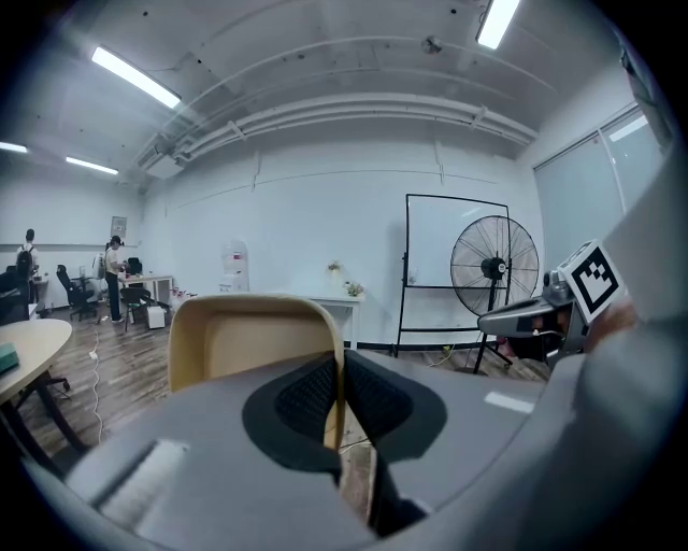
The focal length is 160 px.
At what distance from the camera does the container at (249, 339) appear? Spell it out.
Fourteen centimetres.

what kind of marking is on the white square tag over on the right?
it has a black and white blocky pattern, like a printed fiducial marker.

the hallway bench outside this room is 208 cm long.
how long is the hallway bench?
the hallway bench is 208 cm long.

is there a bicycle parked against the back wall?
no, there's no bicycle against the back wall.

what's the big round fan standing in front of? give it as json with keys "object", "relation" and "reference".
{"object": "fan", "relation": "in front of", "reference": "whiteboard"}

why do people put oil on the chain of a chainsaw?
it cuts down friction and heat so the chain and bar don't wear out as fast.

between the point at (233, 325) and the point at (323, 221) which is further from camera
The point at (323, 221).

